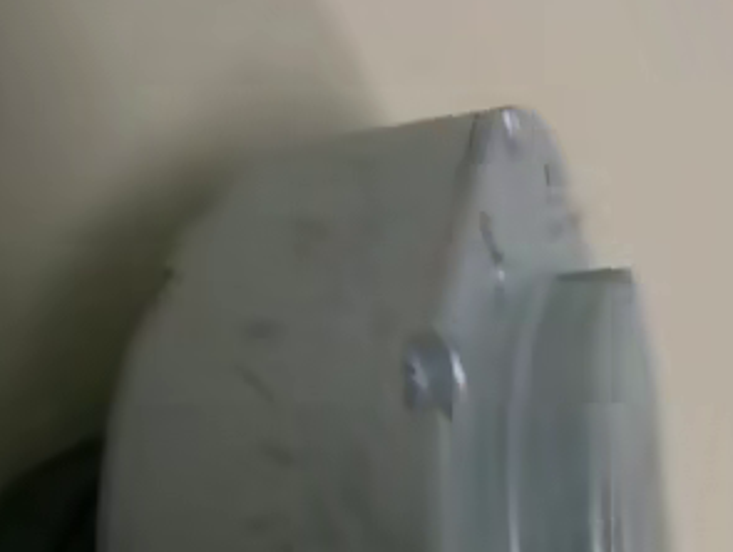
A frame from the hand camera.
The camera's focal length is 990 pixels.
Prompt: Estimate the distance between the camera and the surface at <259, 3>. Give it in inches. No need to be exact. Digits only.
Response: 5

Prompt: Estimate the distance between the camera and the surface at <490, 252>. Give it in inches. No need to be exact. Digits only.
Response: 3

Prompt: Estimate the distance between the camera and the surface at <167, 309>. Give it in inches. No need to be exact. Digits only.
Response: 3

